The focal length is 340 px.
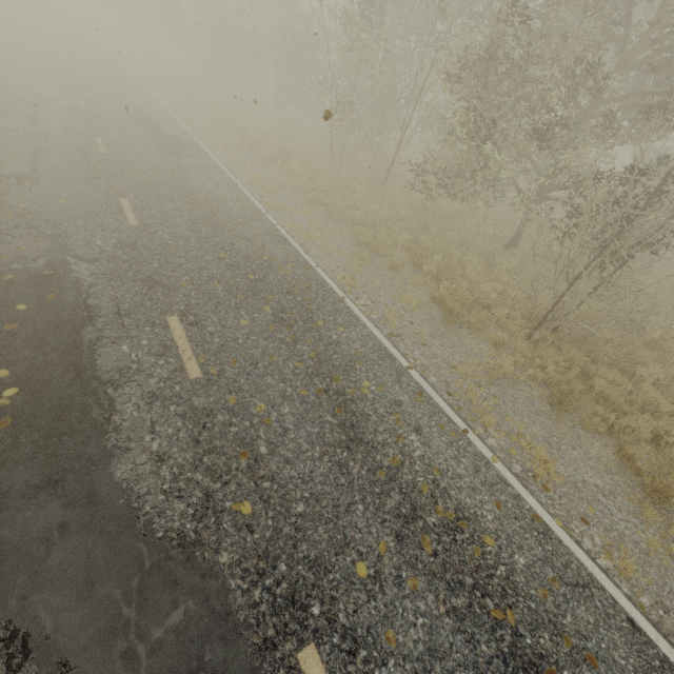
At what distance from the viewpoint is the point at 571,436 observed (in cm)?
629

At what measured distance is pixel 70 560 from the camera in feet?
10.5

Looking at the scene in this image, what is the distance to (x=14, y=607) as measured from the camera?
2906 mm

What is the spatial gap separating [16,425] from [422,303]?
7.84 meters

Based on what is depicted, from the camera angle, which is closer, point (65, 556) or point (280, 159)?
point (65, 556)

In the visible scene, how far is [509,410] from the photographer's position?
645 cm

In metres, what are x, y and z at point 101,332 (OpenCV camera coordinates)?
(-3.70, -0.07, 5.30)

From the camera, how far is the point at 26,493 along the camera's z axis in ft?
11.6

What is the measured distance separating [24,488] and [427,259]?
33.8 feet

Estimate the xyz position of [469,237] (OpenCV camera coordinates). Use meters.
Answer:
(4.98, -3.75, 12.70)

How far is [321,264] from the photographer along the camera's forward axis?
889cm

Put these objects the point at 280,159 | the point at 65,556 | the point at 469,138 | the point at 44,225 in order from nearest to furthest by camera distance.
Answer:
the point at 65,556, the point at 44,225, the point at 469,138, the point at 280,159

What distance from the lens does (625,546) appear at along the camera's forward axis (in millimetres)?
4879

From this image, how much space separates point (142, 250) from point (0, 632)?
6269 millimetres

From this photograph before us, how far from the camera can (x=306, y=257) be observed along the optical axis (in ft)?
28.8

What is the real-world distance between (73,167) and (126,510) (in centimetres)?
1006

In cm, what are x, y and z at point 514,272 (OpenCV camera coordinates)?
(614, -224, 1166)

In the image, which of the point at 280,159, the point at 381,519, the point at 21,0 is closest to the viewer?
the point at 381,519

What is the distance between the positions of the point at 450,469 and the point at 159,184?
10.5 meters

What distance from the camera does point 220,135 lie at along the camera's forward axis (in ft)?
52.5

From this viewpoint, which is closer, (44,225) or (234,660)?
(234,660)

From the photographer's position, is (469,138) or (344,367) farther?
(469,138)
